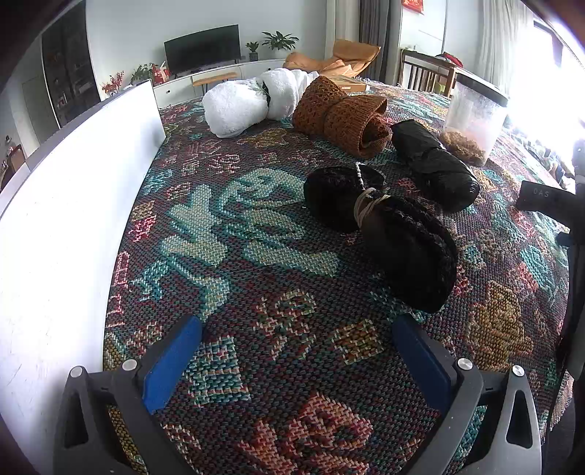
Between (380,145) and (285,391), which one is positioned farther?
(380,145)

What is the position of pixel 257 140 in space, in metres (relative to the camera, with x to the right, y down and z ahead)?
(-0.044, -0.126, 0.233)

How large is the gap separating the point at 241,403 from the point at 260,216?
12.0cm

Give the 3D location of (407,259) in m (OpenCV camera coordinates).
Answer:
(0.052, 0.004, 0.096)

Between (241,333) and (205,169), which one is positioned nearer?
(241,333)

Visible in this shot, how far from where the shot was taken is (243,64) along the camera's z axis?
6.060 ft

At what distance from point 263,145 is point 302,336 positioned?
0.653ft

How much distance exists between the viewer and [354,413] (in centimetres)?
8.3

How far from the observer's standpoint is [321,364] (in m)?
0.10

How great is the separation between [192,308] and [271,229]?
7.3 centimetres

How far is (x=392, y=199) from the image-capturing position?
117mm

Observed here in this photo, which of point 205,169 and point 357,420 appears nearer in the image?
point 357,420

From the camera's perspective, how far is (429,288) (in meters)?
0.09

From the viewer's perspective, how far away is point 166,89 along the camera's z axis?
68.80 inches

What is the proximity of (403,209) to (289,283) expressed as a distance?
76 millimetres

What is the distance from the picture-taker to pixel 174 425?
74 millimetres

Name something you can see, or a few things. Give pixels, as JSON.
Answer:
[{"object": "lidded jar", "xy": [475, 121]}]

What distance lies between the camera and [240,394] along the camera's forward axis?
8.9 cm
